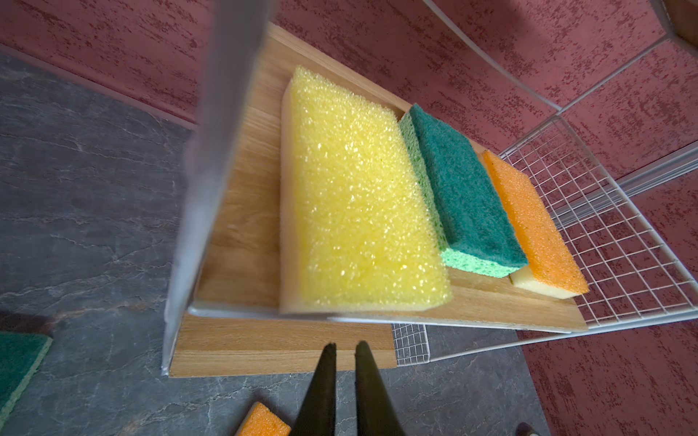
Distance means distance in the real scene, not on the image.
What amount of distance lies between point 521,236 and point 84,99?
0.520 metres

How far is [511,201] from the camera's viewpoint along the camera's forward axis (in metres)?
0.196

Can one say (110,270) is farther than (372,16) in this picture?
No

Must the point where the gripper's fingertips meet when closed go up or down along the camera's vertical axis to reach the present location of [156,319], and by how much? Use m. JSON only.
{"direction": "down", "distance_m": 0.051}

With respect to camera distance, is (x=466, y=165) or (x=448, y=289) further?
(x=466, y=165)

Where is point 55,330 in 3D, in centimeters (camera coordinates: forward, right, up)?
(22.0, -26.1, -9.6)

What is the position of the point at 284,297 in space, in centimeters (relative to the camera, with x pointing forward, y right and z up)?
(8.7, -2.2, -2.7)

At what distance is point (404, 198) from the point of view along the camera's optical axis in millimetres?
121

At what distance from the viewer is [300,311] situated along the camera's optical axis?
0.268ft

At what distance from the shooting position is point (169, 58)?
33.3 cm

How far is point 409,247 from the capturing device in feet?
0.352

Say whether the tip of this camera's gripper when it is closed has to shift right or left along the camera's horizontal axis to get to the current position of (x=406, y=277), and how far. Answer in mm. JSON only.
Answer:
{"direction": "right", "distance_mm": 25}

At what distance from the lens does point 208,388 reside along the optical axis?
25.6cm

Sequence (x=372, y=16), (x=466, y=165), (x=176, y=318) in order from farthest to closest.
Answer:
(x=372, y=16) > (x=466, y=165) > (x=176, y=318)

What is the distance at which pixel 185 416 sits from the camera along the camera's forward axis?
0.238 m

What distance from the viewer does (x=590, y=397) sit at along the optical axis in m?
0.511

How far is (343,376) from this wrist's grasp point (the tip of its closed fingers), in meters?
0.285

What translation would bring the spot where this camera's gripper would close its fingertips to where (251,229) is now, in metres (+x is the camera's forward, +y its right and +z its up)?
(0.003, -0.036, 0.046)

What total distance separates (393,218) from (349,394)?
1.015 feet

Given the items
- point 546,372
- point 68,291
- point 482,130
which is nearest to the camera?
point 68,291

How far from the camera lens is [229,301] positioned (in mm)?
81

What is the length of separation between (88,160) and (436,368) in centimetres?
57.2

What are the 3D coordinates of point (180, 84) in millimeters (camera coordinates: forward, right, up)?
(361, -244, 182)

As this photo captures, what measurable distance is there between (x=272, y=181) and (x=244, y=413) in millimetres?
270

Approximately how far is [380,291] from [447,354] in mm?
457
